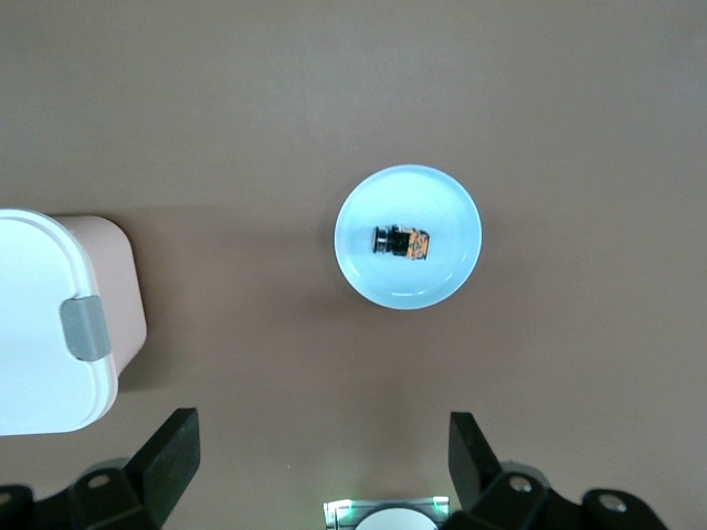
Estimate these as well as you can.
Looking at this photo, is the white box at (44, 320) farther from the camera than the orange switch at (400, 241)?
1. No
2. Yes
1
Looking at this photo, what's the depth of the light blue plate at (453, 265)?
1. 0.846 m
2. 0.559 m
2
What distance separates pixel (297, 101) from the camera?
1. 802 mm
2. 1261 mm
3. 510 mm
3
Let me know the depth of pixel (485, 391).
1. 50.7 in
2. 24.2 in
2
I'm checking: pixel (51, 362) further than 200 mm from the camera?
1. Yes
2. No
1
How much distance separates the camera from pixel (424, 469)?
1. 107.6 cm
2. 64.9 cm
2
